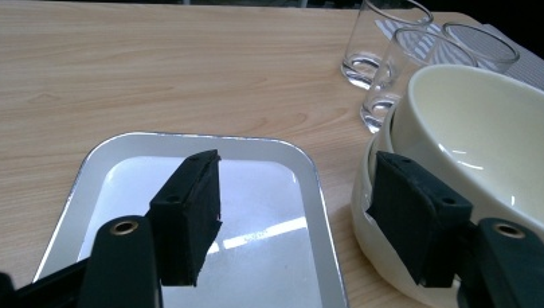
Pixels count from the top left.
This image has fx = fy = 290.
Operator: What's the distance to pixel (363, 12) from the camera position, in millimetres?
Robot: about 300 mm
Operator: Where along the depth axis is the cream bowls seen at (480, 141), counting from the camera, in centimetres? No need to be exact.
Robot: about 19 cm
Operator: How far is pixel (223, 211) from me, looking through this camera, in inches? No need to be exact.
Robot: about 8 in
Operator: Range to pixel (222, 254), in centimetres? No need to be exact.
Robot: about 18 cm
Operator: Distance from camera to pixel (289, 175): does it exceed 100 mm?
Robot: yes
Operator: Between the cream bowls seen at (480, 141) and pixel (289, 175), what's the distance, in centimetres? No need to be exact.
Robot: about 13 cm
